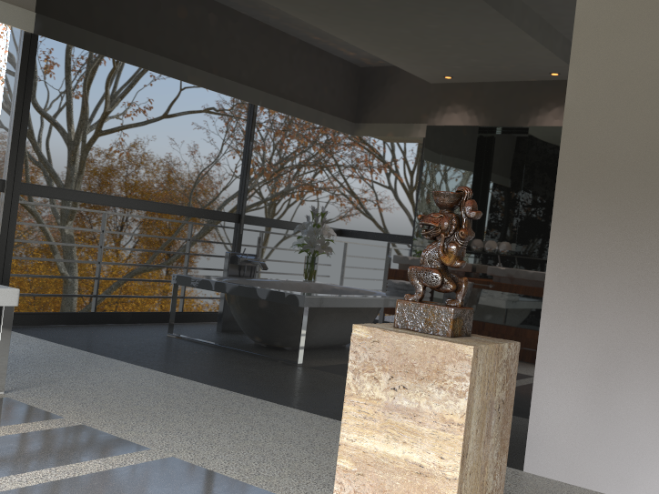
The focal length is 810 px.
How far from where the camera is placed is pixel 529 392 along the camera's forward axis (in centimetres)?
360

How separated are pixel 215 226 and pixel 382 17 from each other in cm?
152

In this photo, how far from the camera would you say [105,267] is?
5206 millimetres

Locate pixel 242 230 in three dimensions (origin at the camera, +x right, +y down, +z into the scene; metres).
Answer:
(-0.49, -0.09, 4.57)

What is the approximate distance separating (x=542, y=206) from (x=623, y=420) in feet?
3.14

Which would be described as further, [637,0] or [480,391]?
[637,0]

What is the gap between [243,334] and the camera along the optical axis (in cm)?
452

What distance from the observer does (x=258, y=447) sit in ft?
11.2

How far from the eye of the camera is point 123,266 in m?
5.11

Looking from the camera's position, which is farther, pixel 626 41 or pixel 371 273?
pixel 371 273

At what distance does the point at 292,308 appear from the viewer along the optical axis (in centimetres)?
434

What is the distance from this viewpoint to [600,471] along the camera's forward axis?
11.2 ft

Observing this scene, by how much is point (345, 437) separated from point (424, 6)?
2.62 metres

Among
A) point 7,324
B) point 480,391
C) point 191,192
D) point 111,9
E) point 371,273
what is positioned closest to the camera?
point 480,391

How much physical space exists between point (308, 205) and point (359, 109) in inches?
22.7

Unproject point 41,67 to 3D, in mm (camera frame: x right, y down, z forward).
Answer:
(-2087, -1299, 5729)

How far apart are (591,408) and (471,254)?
0.85m

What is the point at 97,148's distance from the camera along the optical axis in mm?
5322

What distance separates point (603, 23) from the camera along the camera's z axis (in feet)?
11.5

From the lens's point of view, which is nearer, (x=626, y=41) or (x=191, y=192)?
(x=626, y=41)

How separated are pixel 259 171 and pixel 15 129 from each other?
233cm

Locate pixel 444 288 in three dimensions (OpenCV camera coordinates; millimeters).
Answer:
(289, 105, 2053)

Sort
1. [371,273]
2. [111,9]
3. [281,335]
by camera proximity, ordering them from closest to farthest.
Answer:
[371,273] → [281,335] → [111,9]
